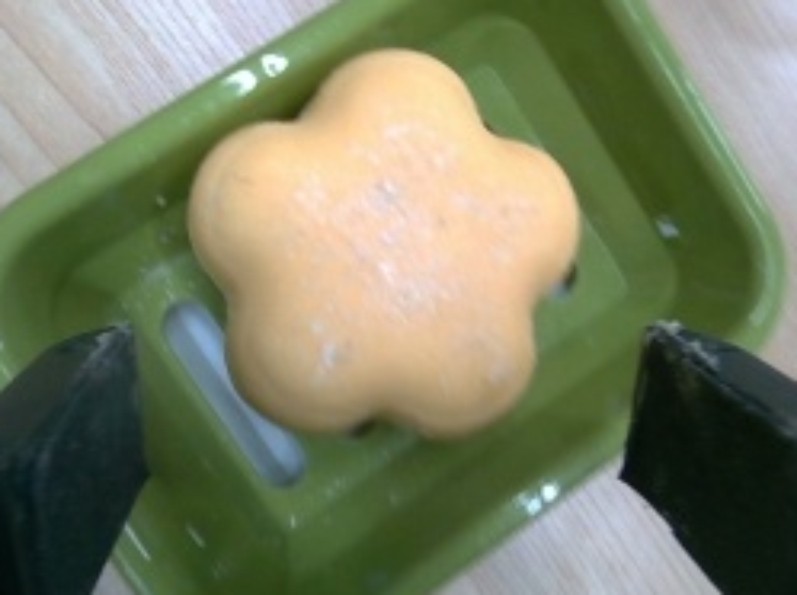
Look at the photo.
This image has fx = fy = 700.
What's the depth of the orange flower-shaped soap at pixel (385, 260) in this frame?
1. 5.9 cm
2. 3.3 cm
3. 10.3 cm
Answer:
3
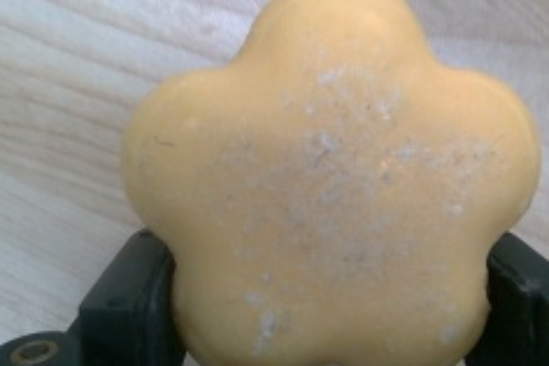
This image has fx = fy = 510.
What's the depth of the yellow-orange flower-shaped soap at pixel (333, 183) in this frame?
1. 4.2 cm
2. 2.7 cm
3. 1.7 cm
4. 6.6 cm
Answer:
4
